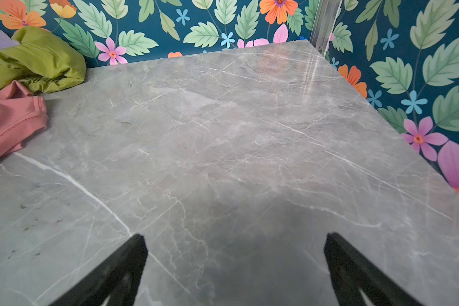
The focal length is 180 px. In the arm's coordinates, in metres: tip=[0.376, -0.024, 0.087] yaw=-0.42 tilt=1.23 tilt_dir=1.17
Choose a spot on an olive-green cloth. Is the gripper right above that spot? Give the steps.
Olive-green cloth: pixel (41, 63)
Spot straight below the gripper: (237, 272)
Offset right in the picture ~ -0.312 m
Offset up in the picture ~ 0.262 m
Picture right, in the arm's axes = (cos(yaw), sin(yaw)) = (cos(-0.42), sin(-0.42)) = (0.913, -0.408)
Picture up, in the arm's axes = (-sin(yaw), cos(yaw)) = (0.408, 0.913)
Move = offset right * picture right + offset up * picture up = -0.312 * (0.913, -0.408) + 0.262 * (0.408, 0.913) = (-0.178, 0.367) m
Target = tip + move = (0.376, -0.024) + (-0.178, 0.367) = (0.198, 0.343) m
Distance to move = sqrt((-0.178)**2 + 0.367**2) = 0.408 m
Lined up (within 0.02 m)? 0.408 >= 0.02, so no
